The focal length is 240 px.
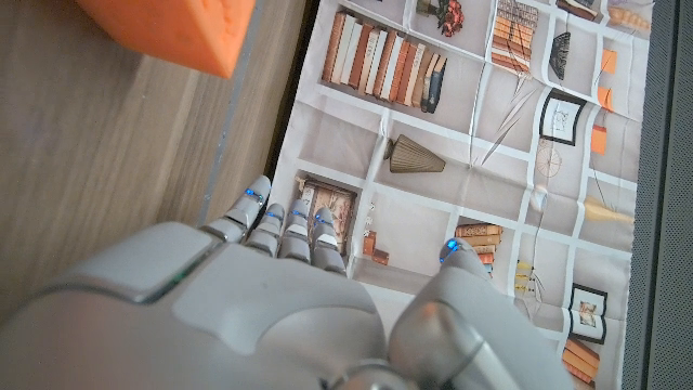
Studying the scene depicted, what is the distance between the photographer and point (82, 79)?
0.103 metres

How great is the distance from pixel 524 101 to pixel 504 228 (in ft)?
0.893

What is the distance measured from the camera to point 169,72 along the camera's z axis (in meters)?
0.152

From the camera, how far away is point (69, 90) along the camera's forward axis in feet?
0.325

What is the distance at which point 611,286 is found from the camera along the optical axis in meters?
0.552

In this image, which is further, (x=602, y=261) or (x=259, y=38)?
(x=602, y=261)

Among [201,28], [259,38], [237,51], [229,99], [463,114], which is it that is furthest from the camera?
[463,114]

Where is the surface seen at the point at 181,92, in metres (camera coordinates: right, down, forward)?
(-0.112, -0.070, 0.168)

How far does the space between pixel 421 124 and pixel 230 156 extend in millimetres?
392

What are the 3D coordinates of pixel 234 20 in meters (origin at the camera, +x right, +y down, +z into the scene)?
(-0.049, -0.076, 0.109)

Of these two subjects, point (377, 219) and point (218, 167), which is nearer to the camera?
point (218, 167)

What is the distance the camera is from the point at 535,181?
54.0 centimetres

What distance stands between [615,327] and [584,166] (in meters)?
0.345

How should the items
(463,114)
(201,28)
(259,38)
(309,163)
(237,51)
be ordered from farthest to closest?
(463,114), (309,163), (259,38), (237,51), (201,28)

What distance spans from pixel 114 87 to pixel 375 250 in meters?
0.436

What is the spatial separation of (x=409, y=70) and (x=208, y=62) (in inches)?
19.38

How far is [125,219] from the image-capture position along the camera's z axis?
0.474 ft

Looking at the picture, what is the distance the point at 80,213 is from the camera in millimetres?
116

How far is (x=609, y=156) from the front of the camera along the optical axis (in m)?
0.572

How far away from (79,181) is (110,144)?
2.2 centimetres

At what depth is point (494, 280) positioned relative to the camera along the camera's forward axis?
52.0 cm

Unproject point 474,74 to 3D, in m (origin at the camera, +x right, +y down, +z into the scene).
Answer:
(0.295, -0.259, 0.532)

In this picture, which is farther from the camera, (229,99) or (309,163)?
(309,163)
